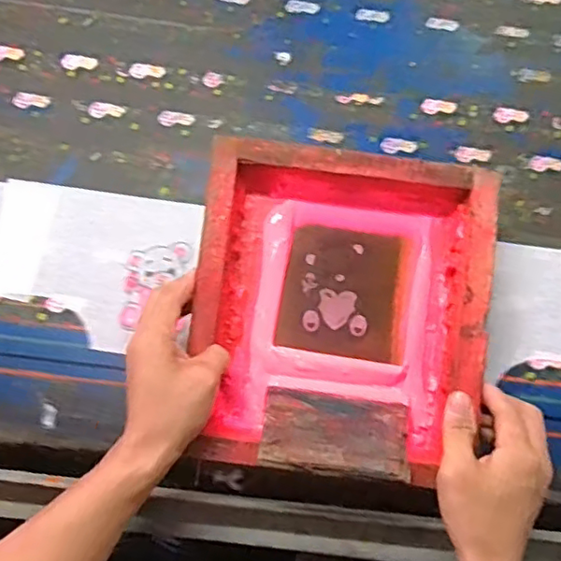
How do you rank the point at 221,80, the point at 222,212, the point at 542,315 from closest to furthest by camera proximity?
1. the point at 222,212
2. the point at 542,315
3. the point at 221,80

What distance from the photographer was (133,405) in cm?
43.4

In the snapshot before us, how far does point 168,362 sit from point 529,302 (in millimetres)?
343

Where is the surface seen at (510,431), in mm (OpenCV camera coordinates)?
(167, 110, 434)

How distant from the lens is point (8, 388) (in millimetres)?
547

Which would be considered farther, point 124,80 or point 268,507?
point 124,80

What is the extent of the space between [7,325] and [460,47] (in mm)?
542

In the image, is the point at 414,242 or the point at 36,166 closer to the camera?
the point at 414,242

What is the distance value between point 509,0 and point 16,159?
0.549 m

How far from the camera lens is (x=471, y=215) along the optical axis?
49.1 centimetres

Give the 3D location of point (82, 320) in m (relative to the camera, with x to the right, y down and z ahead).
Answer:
(-0.184, 0.037, 0.557)

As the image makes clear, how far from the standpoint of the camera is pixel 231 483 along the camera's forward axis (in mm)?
571

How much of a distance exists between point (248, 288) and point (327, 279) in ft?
0.233

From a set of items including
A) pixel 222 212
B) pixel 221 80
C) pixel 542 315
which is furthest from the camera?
pixel 221 80

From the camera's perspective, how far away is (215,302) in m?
0.488

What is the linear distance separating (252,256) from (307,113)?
18.6 cm

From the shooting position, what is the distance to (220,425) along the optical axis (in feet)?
1.676

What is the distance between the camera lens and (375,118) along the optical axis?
0.619 m

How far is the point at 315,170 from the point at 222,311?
14.5 cm

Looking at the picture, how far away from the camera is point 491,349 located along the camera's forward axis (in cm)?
56.6

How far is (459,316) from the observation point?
0.489 m

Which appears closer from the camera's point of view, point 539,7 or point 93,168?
point 93,168

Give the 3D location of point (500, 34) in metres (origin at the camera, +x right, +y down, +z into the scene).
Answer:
(0.239, -0.267, 0.648)
